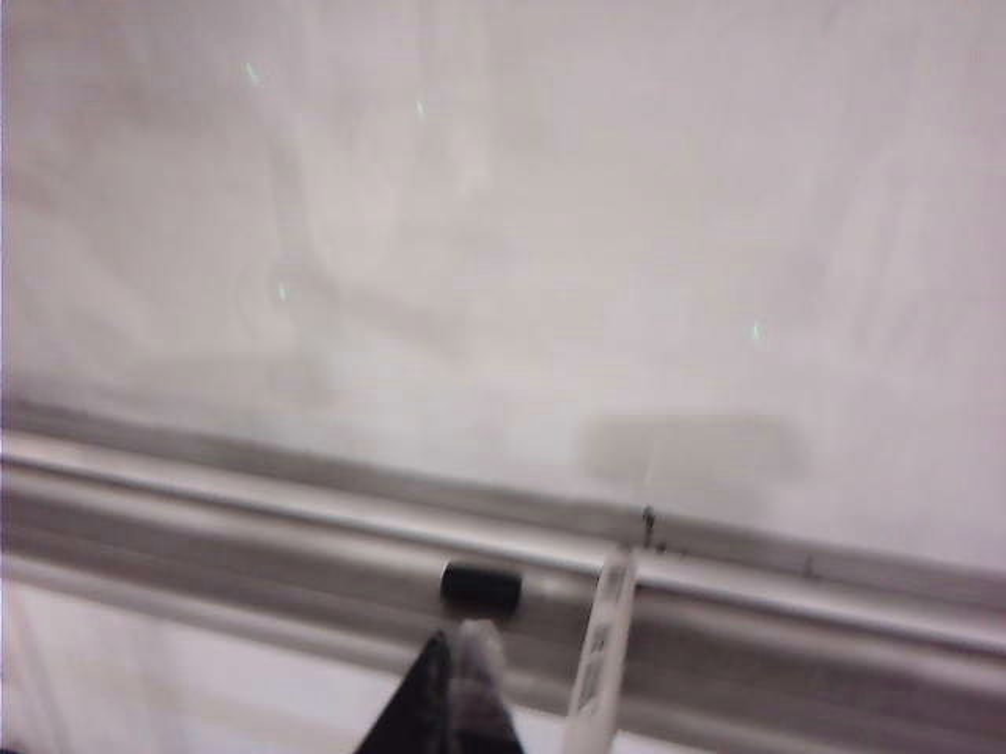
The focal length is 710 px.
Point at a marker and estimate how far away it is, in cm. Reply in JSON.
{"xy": [602, 643], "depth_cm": 25.6}
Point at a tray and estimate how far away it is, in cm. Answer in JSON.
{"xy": [236, 511], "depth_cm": 35.8}
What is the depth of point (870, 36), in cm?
20.4
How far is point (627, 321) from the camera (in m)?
0.263
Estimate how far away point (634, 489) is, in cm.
29.6
